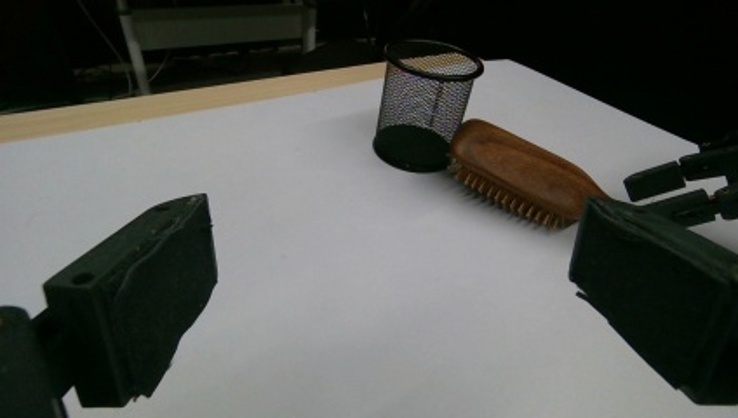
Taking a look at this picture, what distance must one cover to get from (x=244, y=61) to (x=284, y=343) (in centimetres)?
211.0

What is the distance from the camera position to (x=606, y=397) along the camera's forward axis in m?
0.220

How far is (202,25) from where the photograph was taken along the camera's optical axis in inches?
57.23

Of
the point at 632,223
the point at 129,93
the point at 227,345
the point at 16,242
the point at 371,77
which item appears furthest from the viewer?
the point at 129,93

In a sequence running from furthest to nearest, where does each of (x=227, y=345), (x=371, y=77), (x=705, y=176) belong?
(x=371, y=77) > (x=705, y=176) > (x=227, y=345)

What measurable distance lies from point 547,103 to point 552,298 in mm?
371

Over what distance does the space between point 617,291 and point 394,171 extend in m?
0.295

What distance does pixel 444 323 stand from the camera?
24.5 cm

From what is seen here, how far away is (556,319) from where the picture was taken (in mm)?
258

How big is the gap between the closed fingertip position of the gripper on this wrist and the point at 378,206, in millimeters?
214

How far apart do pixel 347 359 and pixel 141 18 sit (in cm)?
160.7

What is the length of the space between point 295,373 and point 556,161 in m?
0.276

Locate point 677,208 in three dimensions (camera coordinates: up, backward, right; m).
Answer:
(0.001, -0.267, 0.220)

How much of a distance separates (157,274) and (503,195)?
0.302 meters

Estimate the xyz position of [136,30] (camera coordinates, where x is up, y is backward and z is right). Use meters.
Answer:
(0.658, -1.379, -0.856)

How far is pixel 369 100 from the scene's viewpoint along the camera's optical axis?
0.478m

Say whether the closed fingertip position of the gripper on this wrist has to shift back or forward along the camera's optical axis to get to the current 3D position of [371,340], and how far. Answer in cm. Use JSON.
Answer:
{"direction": "forward", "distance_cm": 11.7}

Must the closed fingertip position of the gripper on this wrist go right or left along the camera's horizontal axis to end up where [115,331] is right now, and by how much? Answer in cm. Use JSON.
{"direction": "left", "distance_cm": 5.0}

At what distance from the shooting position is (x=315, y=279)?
259 mm

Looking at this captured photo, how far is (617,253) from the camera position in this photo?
0.077 meters

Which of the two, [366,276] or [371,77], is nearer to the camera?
[366,276]

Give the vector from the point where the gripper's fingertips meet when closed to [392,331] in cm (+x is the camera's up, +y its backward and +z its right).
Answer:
(-7.4, -12.4, 0.5)

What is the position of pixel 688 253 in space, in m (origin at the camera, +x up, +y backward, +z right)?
(-0.008, -0.064, 0.055)

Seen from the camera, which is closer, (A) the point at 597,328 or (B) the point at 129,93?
(A) the point at 597,328

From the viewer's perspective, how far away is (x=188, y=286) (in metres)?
0.079

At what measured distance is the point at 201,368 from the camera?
0.204m
